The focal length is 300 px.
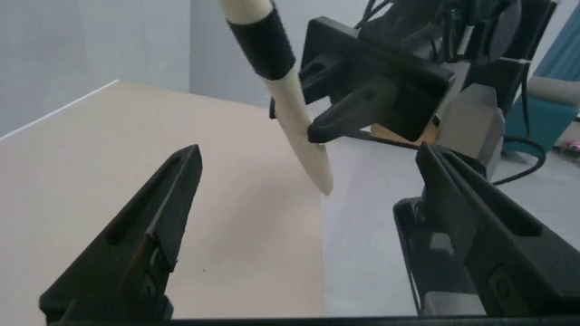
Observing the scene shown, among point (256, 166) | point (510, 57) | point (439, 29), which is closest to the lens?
point (439, 29)

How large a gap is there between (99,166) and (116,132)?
0.429 feet

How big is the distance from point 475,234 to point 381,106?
5.68 inches

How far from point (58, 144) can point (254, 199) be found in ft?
1.262

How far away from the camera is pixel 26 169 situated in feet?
1.587

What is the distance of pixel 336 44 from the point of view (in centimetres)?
24.8

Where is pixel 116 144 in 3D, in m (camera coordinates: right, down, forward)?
(-0.351, -0.045, 0.601)

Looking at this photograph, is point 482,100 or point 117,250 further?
point 482,100

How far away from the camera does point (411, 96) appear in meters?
0.215

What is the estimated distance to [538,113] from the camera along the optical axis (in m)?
2.106

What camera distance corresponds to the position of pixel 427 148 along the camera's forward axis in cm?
11.9

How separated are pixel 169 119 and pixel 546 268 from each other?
73.6 centimetres

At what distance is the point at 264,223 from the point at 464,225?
1.414 ft

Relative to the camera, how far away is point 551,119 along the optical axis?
6.846ft

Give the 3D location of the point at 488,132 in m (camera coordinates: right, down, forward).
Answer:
(0.241, -0.041, 0.360)

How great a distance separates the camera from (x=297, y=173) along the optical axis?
0.657 metres

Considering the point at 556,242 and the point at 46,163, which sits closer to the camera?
the point at 556,242

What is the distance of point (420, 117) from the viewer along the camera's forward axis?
0.711ft

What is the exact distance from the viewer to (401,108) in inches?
8.81

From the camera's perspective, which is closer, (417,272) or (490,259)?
(490,259)

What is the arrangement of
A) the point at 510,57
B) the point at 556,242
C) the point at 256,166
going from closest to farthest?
the point at 556,242 → the point at 510,57 → the point at 256,166

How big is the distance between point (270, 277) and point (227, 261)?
66 millimetres

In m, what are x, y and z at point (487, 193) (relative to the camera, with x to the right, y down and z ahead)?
(0.062, 0.008, 0.094)
